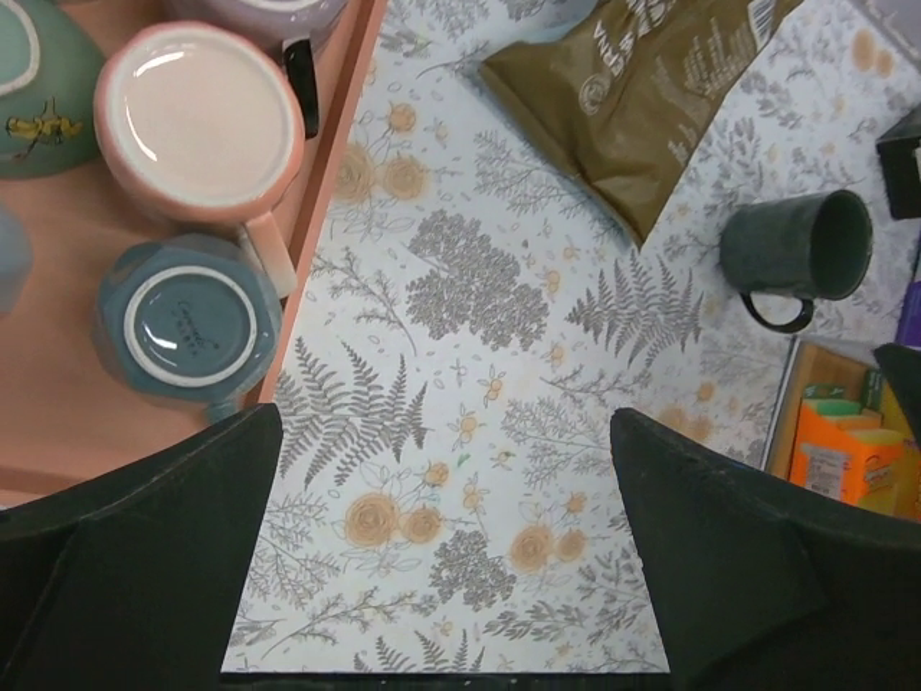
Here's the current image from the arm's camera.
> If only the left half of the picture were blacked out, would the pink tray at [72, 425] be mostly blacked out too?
yes
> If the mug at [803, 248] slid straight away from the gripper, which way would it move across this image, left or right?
right
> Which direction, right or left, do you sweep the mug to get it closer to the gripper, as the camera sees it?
left
